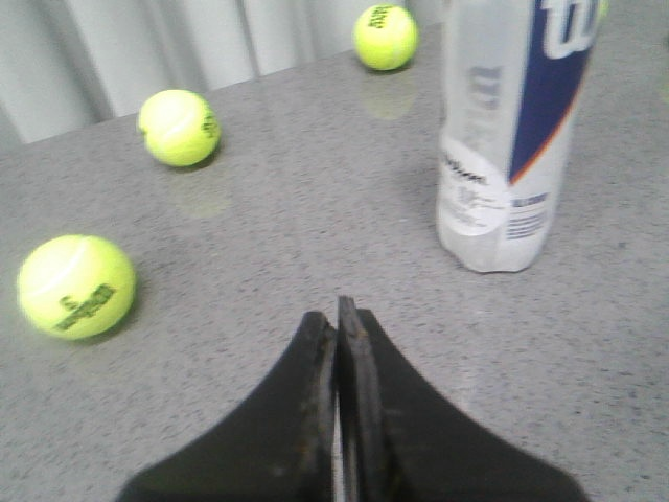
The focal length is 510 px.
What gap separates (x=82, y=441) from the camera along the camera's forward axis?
30.1cm

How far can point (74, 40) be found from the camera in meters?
0.516

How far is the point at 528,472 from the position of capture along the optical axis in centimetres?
6.1

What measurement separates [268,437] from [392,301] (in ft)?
0.925

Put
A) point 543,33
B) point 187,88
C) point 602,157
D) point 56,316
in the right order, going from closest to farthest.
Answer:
point 543,33, point 56,316, point 602,157, point 187,88

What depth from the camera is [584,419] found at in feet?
0.905

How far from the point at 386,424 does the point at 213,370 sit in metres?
0.272

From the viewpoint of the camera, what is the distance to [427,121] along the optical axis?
1.618 ft

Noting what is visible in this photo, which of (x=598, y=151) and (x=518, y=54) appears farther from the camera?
(x=598, y=151)

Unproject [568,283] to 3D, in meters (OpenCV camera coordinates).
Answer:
(0.153, 0.037, 0.339)

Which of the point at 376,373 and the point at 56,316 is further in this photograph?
the point at 56,316

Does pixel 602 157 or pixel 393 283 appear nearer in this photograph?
pixel 393 283

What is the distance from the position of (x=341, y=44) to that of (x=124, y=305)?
0.428 metres

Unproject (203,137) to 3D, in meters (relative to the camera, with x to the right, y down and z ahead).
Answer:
(-0.117, -0.080, 0.455)

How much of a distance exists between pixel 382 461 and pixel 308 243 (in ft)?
1.072

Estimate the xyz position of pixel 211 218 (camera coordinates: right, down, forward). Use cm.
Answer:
(-10.4, -0.8, 43.1)

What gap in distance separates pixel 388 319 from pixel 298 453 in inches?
10.88

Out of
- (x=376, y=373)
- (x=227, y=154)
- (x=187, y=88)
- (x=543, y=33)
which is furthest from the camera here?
(x=187, y=88)

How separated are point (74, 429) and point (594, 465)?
0.288 m

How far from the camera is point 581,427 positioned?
0.273 m

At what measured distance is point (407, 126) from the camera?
0.492 m

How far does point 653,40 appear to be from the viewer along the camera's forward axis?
21.57 inches

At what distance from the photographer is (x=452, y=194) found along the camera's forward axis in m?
0.318
